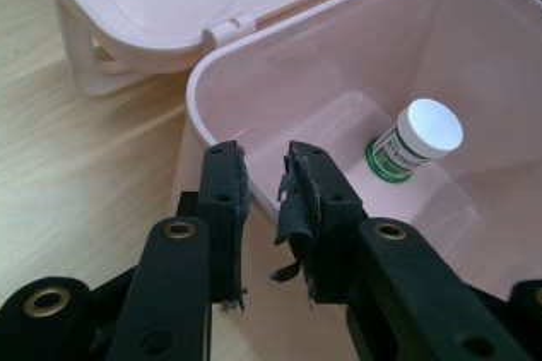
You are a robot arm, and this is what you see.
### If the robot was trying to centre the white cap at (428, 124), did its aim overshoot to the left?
yes

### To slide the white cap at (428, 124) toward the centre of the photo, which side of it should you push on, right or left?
right

